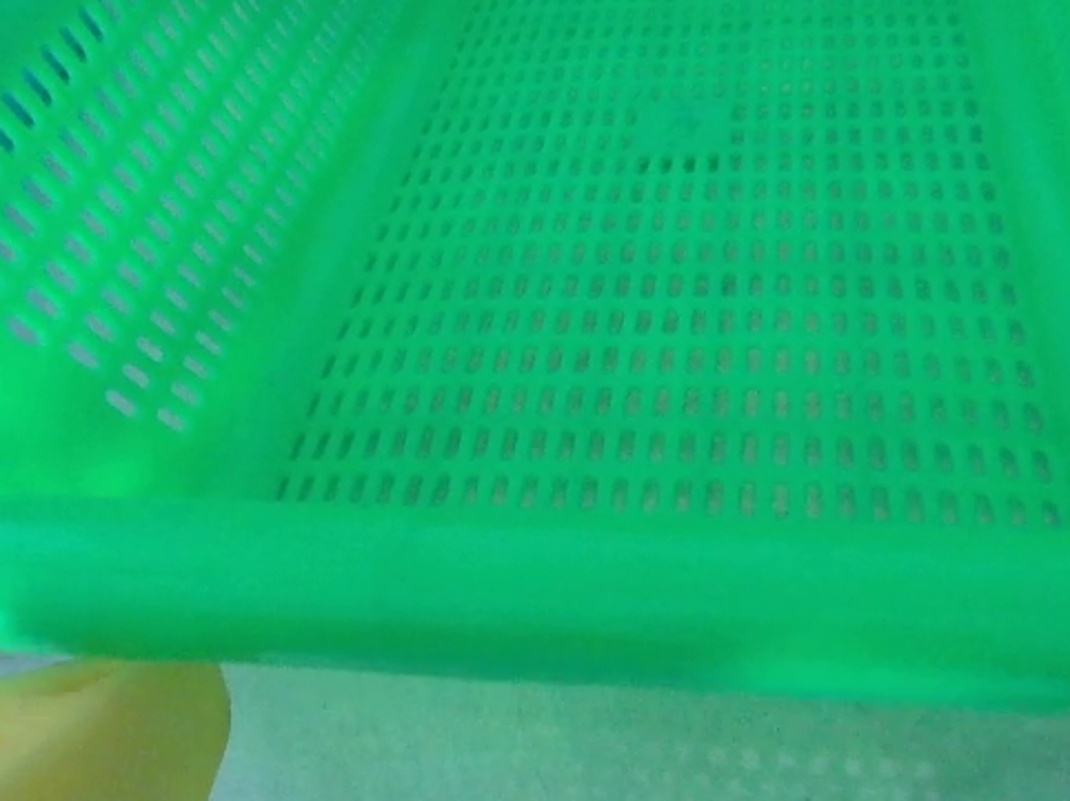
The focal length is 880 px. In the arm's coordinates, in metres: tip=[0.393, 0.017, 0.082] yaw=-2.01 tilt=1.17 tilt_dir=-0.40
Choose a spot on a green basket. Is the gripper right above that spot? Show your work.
Green basket: at (747, 251)
Spot straight below the gripper: (658, 678)
Offset right in the picture ≈ 0.018 m
Offset up in the picture ≈ 0.129 m
Picture right, in the arm's axes = (cos(yaw), sin(yaw)) = (cos(-2.01), sin(-2.01)) = (-0.425, -0.905)
Picture up, in the arm's axes = (-sin(yaw), cos(yaw)) = (0.905, -0.425)
Move = offset right × picture right + offset up × picture up = 0.018 × (-0.425, -0.905) + 0.129 × (0.905, -0.425) = (0.109, -0.071) m
Goal = tip + move = (0.393, 0.017) + (0.109, -0.071) = (0.502, -0.054) m
Distance to move = √(0.109² + (-0.071)²) = 0.130 m
Lined up (within 0.02 m)? 0.130 ≥ 0.02, so no
